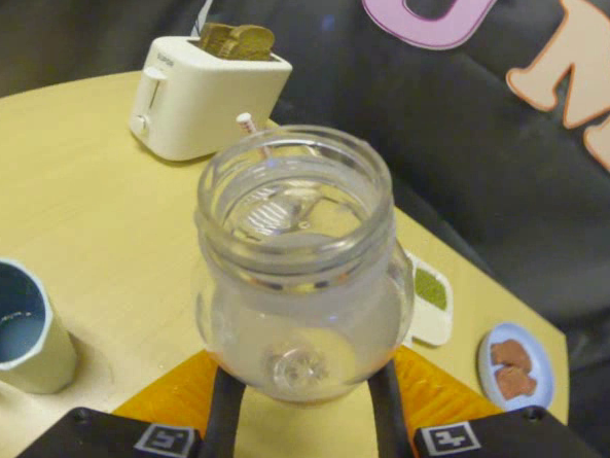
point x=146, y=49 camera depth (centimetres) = 71.0
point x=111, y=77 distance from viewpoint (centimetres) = 54.0
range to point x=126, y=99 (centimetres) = 50.7
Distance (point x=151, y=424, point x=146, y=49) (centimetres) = 96.3
